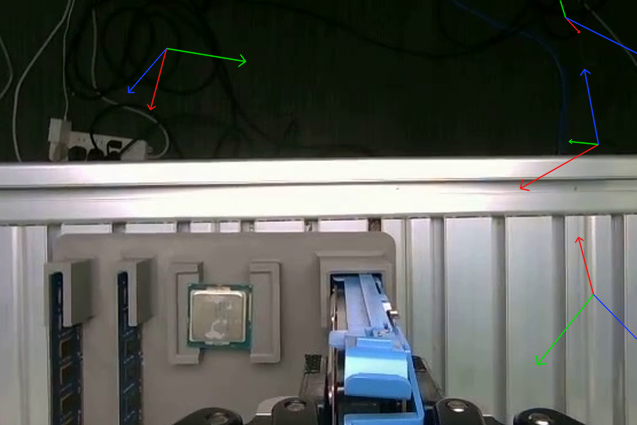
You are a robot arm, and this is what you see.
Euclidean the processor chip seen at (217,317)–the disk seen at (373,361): 6.3 inches
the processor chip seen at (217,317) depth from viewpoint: 10.4 inches
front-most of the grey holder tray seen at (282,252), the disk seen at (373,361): The disk
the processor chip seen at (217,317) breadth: 1.4 inches
